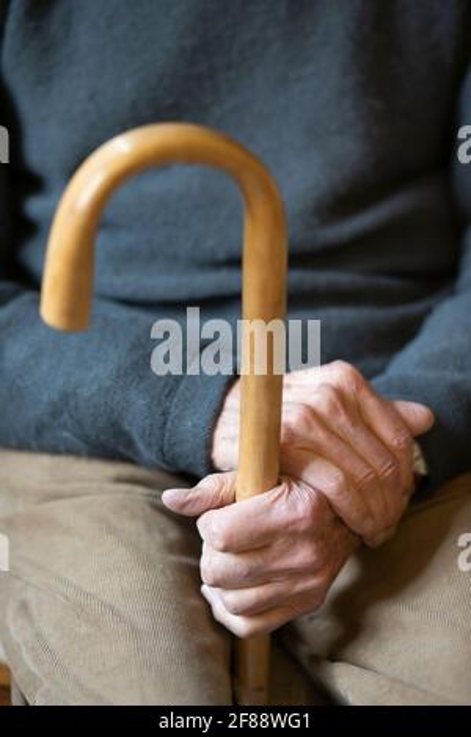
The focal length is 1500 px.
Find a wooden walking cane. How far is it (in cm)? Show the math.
Pixel: (258, 294)
Edges: (140, 129), (262, 703)
Span in pixels = √((262 - 140)² + (703 - 129)²) = 587 px
Physical span ≈ 32.0 cm
Depth = focal length × physical span / span in pixels = 1500 × 32.0 / 587 = 81.8 cm
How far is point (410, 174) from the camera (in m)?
1.191
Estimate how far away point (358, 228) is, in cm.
115.1
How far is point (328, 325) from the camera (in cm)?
114.0
